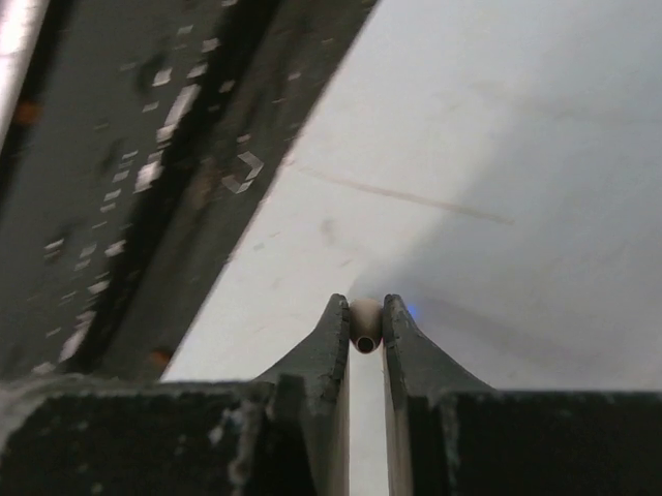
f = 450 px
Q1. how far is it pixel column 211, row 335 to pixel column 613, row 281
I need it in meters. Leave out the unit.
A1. 0.147

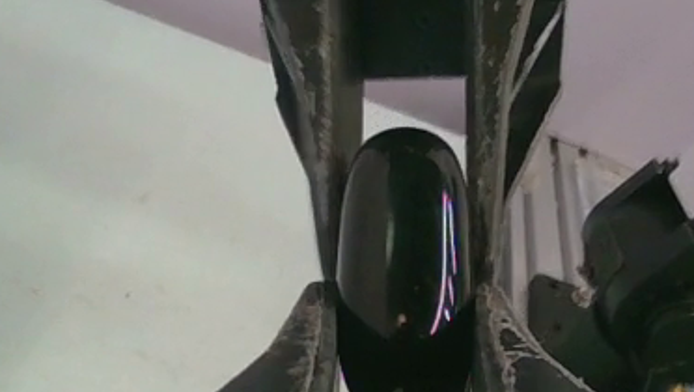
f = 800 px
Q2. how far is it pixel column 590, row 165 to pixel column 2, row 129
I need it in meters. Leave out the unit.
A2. 0.471

